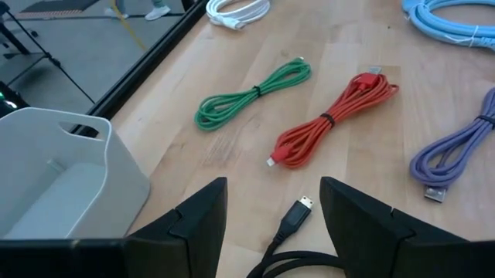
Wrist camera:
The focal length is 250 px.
Centering the claw on the white bin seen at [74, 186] means moving it 0.20 m left and 0.08 m down.
The fingertips would draw even with the white bin after a forward move of 0.14 m.
